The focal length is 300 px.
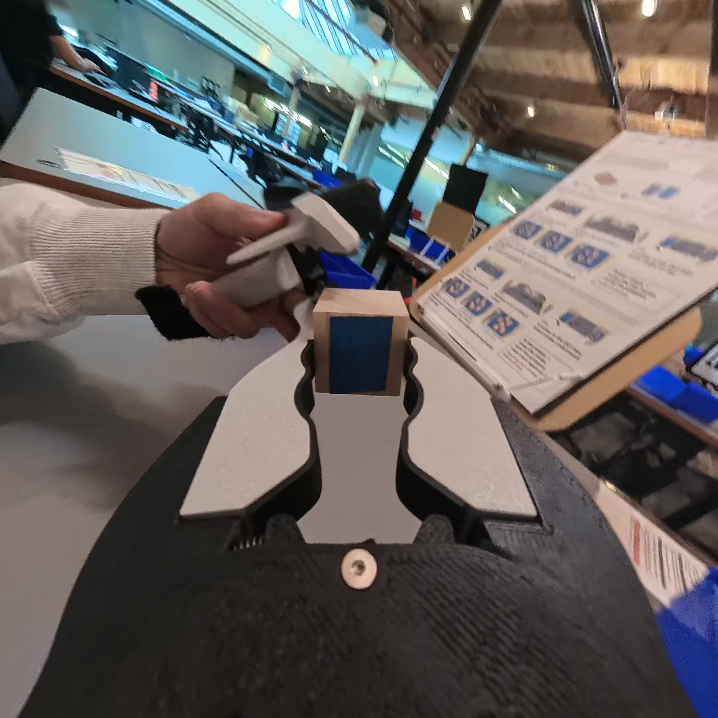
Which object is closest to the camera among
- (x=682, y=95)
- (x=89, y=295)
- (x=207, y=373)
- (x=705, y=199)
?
(x=89, y=295)

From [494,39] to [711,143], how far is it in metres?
5.91

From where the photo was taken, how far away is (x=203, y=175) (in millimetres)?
1125

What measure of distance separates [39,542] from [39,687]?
208 millimetres

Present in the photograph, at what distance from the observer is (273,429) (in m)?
0.08

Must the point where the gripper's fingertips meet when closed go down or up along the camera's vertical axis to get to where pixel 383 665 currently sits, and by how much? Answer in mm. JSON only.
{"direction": "down", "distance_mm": 48}

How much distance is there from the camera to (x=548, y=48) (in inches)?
149.05

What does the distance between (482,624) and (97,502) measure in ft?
0.85

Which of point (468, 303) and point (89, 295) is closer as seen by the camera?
point (89, 295)

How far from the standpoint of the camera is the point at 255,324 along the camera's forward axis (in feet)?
0.74

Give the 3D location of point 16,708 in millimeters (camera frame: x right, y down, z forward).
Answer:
(-151, 154, 133)

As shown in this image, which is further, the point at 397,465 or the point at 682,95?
the point at 682,95

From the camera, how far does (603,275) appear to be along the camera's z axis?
0.40 meters

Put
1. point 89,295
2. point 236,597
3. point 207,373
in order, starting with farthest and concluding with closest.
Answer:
1. point 207,373
2. point 89,295
3. point 236,597

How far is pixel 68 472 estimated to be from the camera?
0.695 ft

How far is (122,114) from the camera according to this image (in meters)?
2.24

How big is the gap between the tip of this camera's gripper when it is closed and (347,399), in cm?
27.8

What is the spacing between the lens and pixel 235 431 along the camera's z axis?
81 mm

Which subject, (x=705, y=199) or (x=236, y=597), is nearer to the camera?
(x=236, y=597)

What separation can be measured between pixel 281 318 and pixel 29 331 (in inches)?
6.99

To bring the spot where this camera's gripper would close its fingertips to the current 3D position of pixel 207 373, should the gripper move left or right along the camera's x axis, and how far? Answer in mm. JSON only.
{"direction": "left", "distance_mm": 173}

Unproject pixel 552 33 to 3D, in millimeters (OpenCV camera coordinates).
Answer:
(2404, -4049, 3742)

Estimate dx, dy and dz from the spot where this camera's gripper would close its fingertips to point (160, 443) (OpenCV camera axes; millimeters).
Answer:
(-169, 79, 110)

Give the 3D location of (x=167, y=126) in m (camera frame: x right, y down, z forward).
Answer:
(-1.540, -1.874, 2.425)

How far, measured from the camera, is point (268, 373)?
0.10 metres

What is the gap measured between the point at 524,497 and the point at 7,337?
32.3 cm

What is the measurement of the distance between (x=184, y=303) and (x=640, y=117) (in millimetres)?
6536
